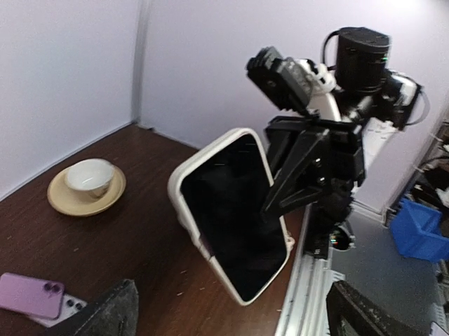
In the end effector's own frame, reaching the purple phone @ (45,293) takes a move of 32.4 cm to the left, 22.0 cm down and 11.2 cm forward.
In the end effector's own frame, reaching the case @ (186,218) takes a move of 3.0 cm to the left, 0.0 cm up and 6.0 cm forward.
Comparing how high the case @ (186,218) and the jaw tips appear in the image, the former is higher.
